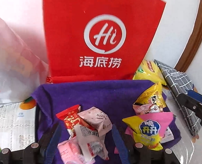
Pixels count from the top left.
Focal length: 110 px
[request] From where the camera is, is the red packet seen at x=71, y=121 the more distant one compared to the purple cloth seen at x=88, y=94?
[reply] No.
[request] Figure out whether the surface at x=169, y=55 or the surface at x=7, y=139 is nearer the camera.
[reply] The surface at x=7, y=139.
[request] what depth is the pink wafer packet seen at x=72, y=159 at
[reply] 13.6 centimetres.
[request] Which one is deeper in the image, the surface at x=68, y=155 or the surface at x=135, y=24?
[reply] The surface at x=135, y=24.
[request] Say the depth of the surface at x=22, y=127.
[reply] 17.1 centimetres.
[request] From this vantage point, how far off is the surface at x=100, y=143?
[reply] 15.5 centimetres.
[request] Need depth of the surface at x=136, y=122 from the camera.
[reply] 17.7 centimetres.
